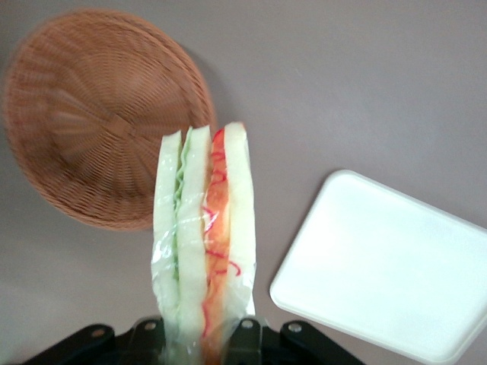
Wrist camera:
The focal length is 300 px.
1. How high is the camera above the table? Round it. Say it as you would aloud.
Forty-five centimetres.
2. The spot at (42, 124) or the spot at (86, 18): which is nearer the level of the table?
The spot at (42, 124).
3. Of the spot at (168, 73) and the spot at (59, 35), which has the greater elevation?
The spot at (59, 35).
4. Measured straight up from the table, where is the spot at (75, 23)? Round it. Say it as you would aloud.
Five centimetres.
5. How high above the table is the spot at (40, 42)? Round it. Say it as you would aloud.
Five centimetres.
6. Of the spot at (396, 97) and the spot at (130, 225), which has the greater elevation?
The spot at (130, 225).
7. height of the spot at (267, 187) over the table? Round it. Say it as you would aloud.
Zero centimetres.
